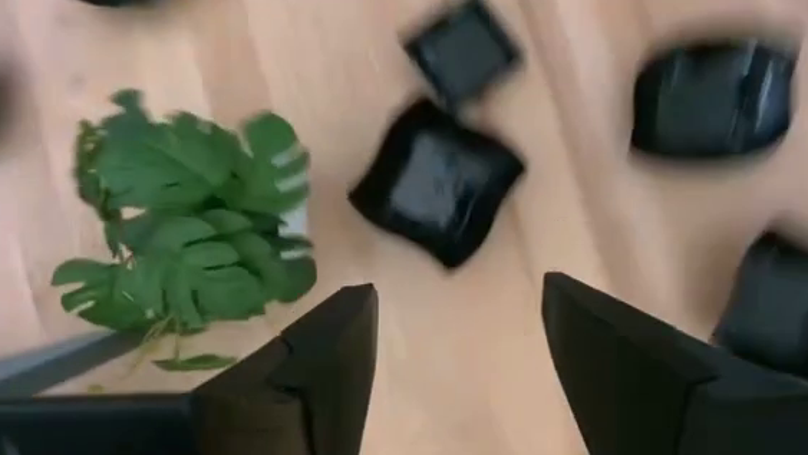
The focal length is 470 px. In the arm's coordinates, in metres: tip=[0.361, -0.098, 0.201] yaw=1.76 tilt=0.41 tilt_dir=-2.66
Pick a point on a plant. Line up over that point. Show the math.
Plant: at (187, 226)
Spot straight below the gripper: (468, 251)
Offset right in the image ≈ -0.120 m
Offset up in the image ≈ 0.016 m
Image right, in the arm's axes = (cos(yaw), sin(yaw)) = (cos(1.76), sin(1.76)) = (-0.188, 0.982)
Image up, in the arm's axes = (-sin(yaw), cos(yaw)) = (-0.982, -0.188)
Move = offset right * image right + offset up * image up = -0.120 * (-0.188, 0.982) + 0.016 * (-0.982, -0.188) = (0.007, -0.121) m
New position = tip + move = (0.361, -0.098) + (0.007, -0.121) = (0.368, -0.219) m
Distance to move = sqrt(0.007^2 + (-0.121)^2) = 0.121 m
Lined up before the move (within 0.02 m)? 0.121 >= 0.02, so no
